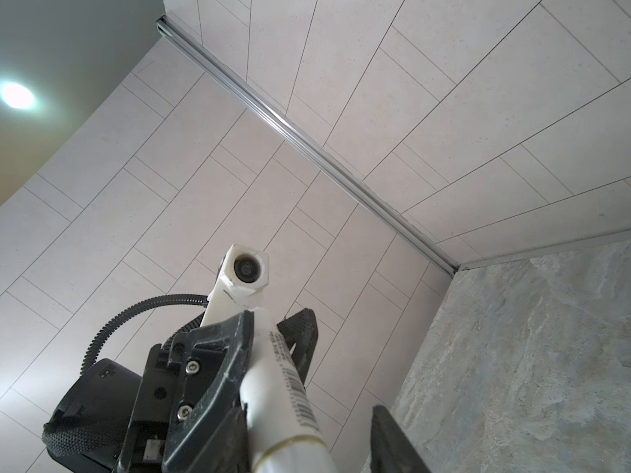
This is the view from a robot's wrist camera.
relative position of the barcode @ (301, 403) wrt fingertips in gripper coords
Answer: 0.001 m to the right / 0.002 m up / 0.005 m forward
